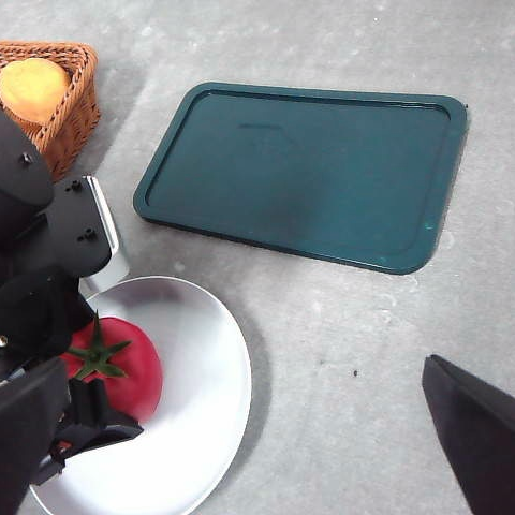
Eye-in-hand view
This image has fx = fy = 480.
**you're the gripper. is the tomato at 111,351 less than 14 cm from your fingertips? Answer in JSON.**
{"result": false}

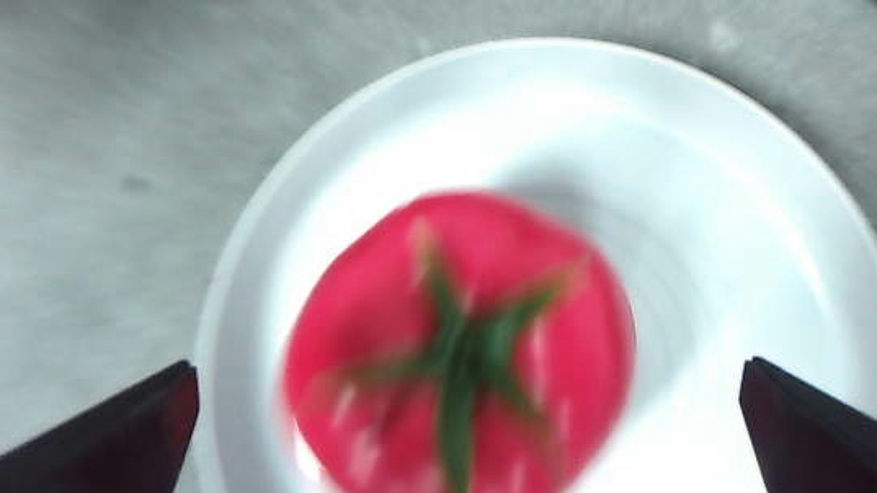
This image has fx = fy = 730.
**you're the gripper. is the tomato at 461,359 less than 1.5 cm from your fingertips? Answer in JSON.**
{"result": false}

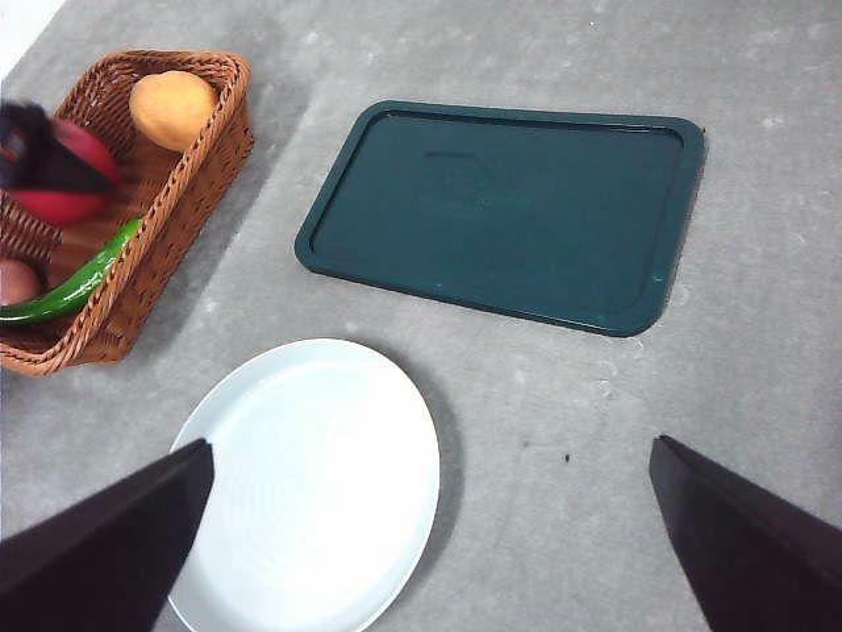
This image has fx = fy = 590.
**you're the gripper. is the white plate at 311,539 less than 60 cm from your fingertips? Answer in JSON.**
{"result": true}

